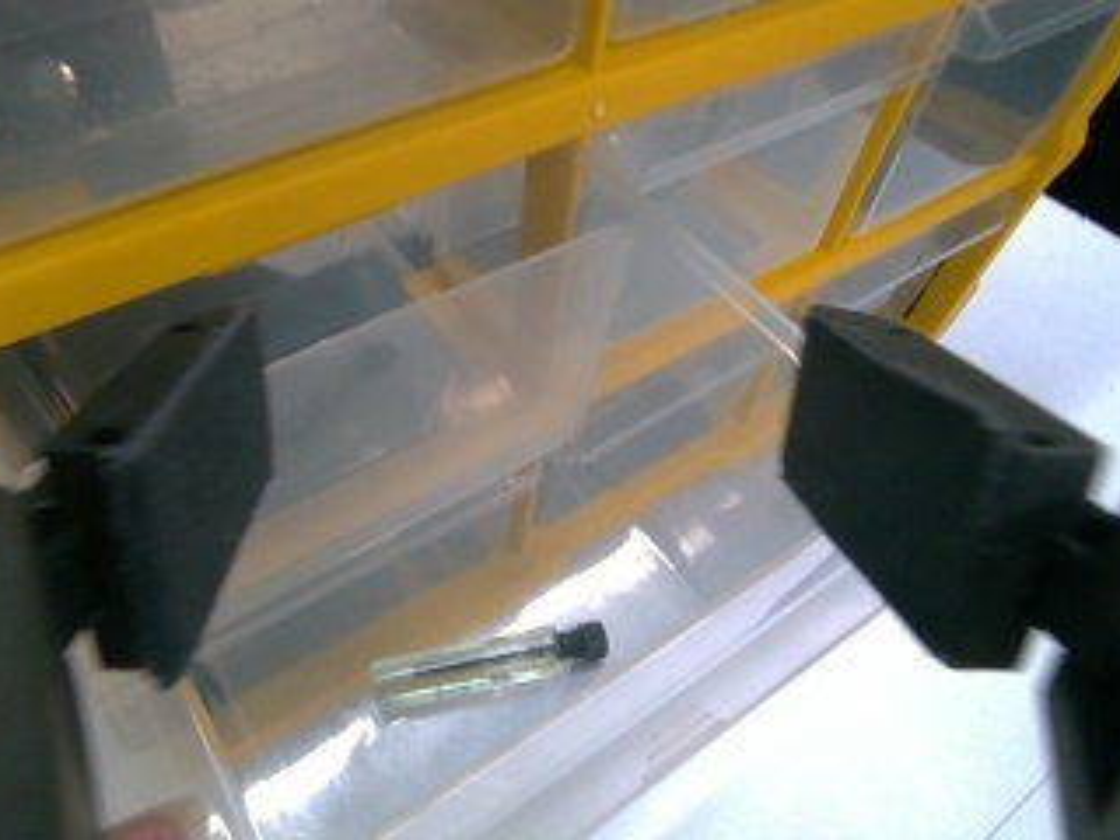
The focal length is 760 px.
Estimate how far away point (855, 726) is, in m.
0.281
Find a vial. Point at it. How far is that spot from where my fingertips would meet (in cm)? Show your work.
Where the fingertips would meet: at (513, 387), depth: about 10.8 cm
Vial: at (491, 663), depth: about 28.5 cm
Forward = object depth - fingertip depth = 28.5 - 10.8 = 17.7 cm
Right of the fingertips: about 0.0 cm
Down from the fingertips: about 9.6 cm
Distance = sqrt(forward^2 + right^2 + down^2) = sqrt(17.7^2 + 0.0^2 + 9.6^2) = 20.1 cm
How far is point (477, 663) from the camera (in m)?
0.285
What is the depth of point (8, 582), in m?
0.062
